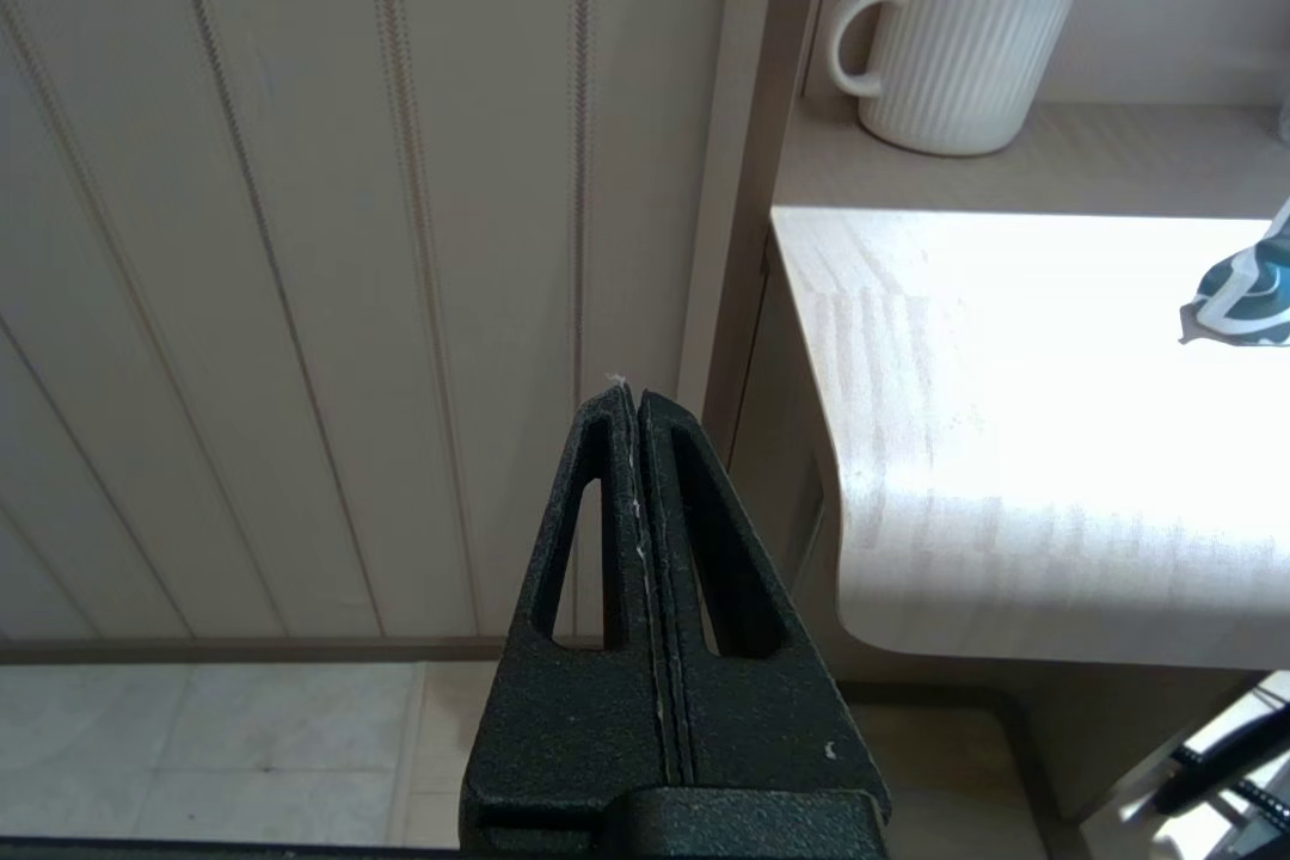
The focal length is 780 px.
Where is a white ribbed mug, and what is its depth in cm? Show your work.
Location: (944, 91)
Edges: (831, 77), (1040, 77)
Apparent span = 1040 - 831 = 209 px
True span ≈ 10.6 cm
Distance = focal length · true span / apparent span = 780 · 10.6 / 209 = 39.6 cm
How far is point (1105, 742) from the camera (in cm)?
78.4
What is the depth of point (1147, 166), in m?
0.405
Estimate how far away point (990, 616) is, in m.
0.263
